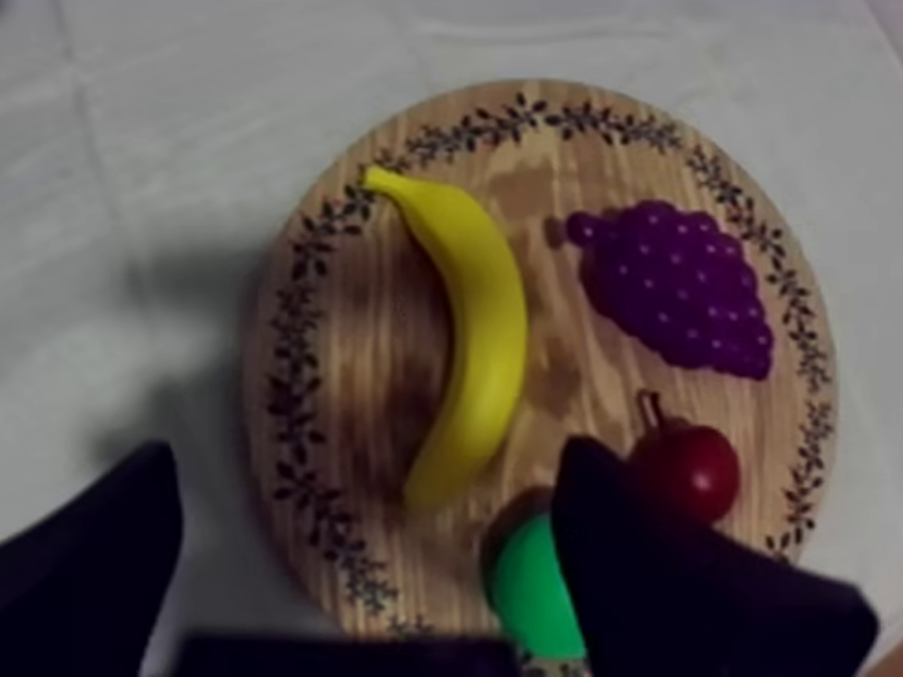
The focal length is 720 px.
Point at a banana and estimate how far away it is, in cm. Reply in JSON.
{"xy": [450, 225], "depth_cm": 29.9}
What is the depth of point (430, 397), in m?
0.313
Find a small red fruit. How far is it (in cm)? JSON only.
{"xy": [682, 462], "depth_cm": 28.7}
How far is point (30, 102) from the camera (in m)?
0.307
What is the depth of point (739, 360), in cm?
30.9
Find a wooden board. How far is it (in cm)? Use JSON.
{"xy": [553, 148], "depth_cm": 33.9}
